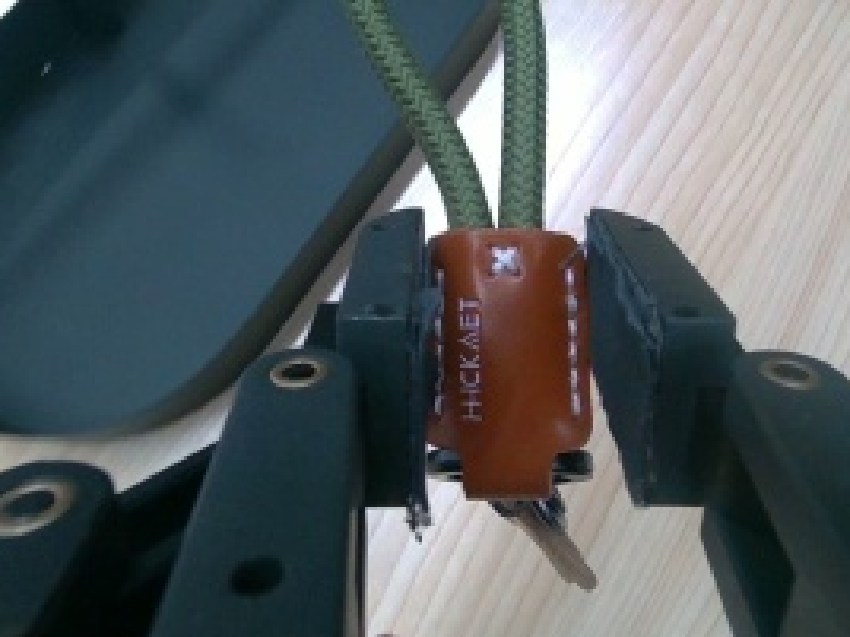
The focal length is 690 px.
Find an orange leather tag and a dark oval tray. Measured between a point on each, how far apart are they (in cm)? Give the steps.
Orange leather tag: at (512, 416), depth ≈ 9.1 cm
Dark oval tray: at (128, 175), depth ≈ 27.4 cm
Offset across the image ≈ 15.3 cm
Depth offset = 27.4 - 9.1 = 18.3 cm
Distance = √(offset across the image² + depth offset²) = √(15.3² + 18.3²) = 23.9 cm
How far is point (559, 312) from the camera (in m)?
0.092
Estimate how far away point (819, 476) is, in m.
0.060
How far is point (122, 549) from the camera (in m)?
0.063
